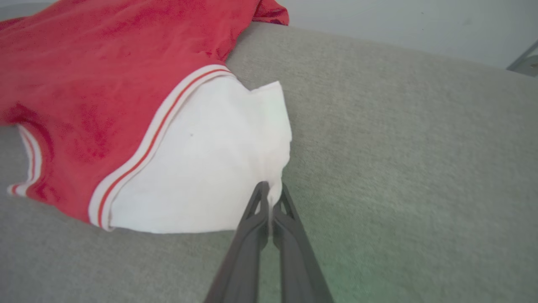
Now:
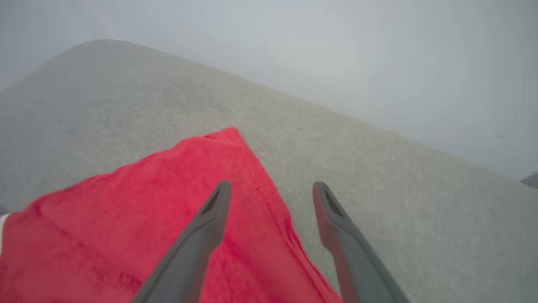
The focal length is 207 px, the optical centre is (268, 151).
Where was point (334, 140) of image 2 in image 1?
[242, 50]
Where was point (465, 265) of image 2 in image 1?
[394, 148]
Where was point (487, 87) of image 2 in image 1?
out of view
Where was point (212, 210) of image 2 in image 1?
on the gripper
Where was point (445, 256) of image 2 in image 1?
[369, 142]
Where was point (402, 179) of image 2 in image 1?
[320, 73]
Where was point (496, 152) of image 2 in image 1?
[447, 42]
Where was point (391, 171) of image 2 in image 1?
[308, 68]
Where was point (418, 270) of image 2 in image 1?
[335, 162]
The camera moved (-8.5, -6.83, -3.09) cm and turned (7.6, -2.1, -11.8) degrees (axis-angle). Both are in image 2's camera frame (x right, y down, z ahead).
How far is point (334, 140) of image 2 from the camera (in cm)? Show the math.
In image 1: (242, 50)
Lens distortion: small
Without the rotation = (242, 50) rotated by (-7.6, 2.1, 11.8) degrees = (268, 80)
Shift in x = 268 - 334 = -66 px
Pixels from centre = 268 - 268 = 0 px
Depth = (focal length * move right - pixels from centre * move ahead) / shift = (207 * (-8.5) - 0 * (-3.09)) / (-66) = (-1759.5 - 0) / (-66) = -1759.5 / (-66) = 26.7 cm
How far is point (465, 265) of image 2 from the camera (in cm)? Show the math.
In image 1: (394, 148)
Lens distortion: too large to triangulate
Estimated depth ≈ 18.6 cm
